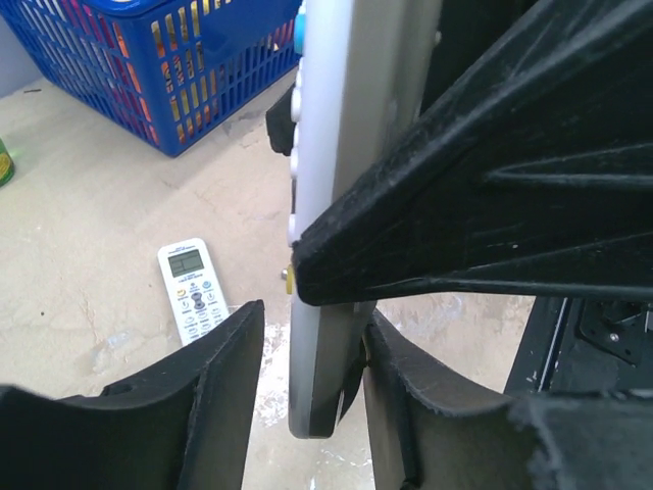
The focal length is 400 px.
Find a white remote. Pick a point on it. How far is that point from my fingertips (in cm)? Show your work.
Where the fingertips would meet: at (311, 314), depth: about 14.8 cm
White remote: at (200, 310), depth: about 37.7 cm
Ahead = object depth - fingertip depth = 37.7 - 14.8 = 22.9 cm
Right of the fingertips: about -11.8 cm
Down from the fingertips: about 3.5 cm
Straight-line distance = sqrt(ahead^2 + right^2 + down^2) = sqrt(22.9^2 + (-11.8)^2 + 3.5^2) = 26.0 cm
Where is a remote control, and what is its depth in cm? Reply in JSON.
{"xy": [365, 50], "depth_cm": 5.6}
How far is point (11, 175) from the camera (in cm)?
44.6
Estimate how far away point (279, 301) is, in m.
0.418
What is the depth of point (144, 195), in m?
0.463
